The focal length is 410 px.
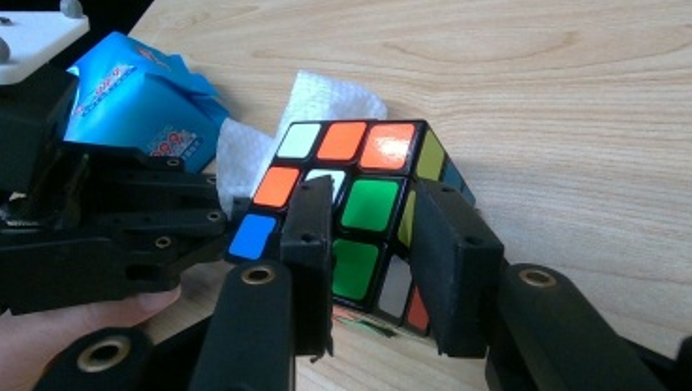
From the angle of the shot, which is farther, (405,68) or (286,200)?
(405,68)

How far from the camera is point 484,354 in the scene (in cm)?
7.9

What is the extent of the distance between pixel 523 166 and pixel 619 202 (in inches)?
1.34

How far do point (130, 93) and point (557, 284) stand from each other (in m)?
0.22

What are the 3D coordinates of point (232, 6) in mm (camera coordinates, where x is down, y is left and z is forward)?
(-175, 105, 373)

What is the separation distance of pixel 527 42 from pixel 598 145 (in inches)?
2.57

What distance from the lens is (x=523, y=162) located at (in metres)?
0.16

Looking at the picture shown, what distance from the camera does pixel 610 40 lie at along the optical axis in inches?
6.64

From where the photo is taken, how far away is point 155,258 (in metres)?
0.14

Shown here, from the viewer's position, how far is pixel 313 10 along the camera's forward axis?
0.30 m

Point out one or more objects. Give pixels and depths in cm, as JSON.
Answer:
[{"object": "cube", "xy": [348, 224], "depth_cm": 9.9}]

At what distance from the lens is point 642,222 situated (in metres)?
0.13

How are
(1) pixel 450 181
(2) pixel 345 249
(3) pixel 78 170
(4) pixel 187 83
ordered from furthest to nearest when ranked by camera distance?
(4) pixel 187 83
(3) pixel 78 170
(1) pixel 450 181
(2) pixel 345 249

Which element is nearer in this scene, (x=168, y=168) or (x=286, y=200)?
(x=286, y=200)

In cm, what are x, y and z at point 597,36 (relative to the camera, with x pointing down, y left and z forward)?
(-6.6, -10.4, 17.3)

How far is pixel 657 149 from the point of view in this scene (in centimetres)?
14.0

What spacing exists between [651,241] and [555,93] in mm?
70

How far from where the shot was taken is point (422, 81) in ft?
0.68
